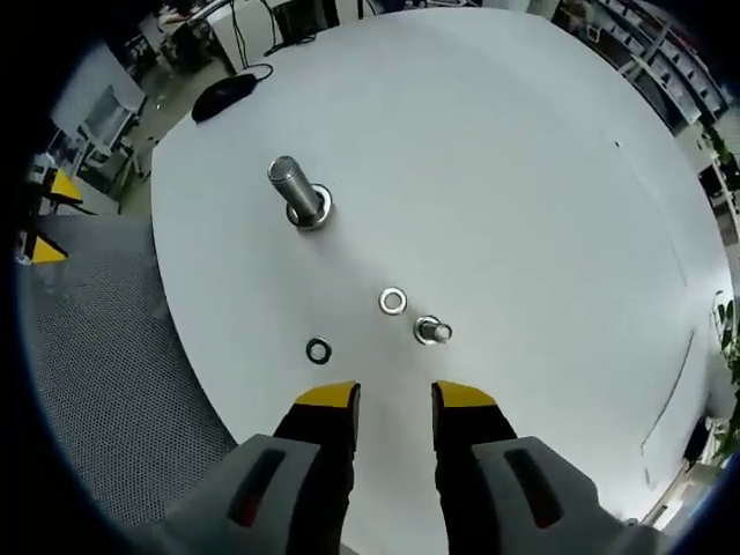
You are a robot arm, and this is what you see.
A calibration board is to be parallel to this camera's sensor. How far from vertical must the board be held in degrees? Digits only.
78
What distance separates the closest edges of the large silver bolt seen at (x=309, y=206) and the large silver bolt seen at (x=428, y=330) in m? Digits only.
0.094
